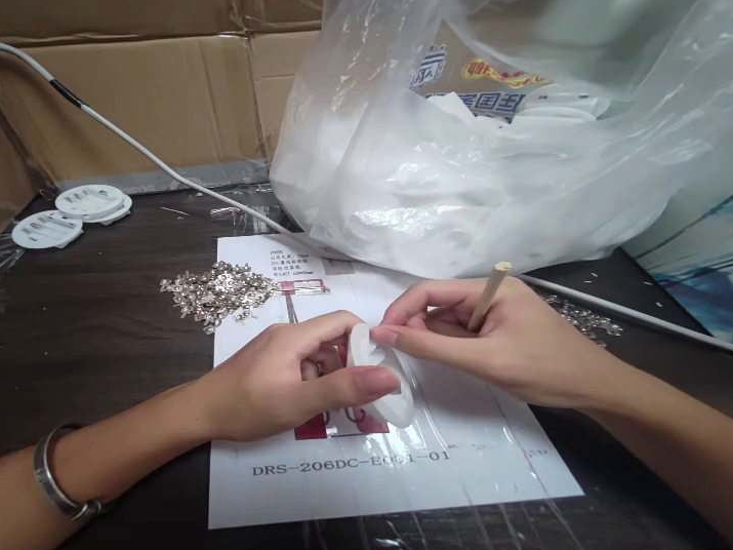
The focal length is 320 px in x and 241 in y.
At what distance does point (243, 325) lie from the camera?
9.74 inches

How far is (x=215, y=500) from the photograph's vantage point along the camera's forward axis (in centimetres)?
16.2

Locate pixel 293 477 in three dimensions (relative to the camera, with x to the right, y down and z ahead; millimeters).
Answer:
(-42, 159, 180)

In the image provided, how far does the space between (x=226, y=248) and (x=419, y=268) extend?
18.5 cm

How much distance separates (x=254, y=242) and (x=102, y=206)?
0.181m

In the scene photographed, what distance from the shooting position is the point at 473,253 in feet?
0.937

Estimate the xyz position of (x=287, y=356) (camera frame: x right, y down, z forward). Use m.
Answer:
(-0.042, 0.058, 0.165)

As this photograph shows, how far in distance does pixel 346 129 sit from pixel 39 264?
33.4 cm

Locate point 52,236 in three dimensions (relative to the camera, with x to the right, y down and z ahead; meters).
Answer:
(-0.325, -0.056, 0.268)

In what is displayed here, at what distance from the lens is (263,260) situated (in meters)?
0.303

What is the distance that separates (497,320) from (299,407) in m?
0.111

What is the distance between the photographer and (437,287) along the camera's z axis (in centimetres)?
19.2

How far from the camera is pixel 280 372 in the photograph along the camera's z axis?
0.517ft

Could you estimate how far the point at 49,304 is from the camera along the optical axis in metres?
0.223

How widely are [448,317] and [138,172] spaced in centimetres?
38.8

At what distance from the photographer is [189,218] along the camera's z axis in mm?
330

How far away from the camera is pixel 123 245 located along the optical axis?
29.0cm

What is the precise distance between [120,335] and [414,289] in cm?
22.9
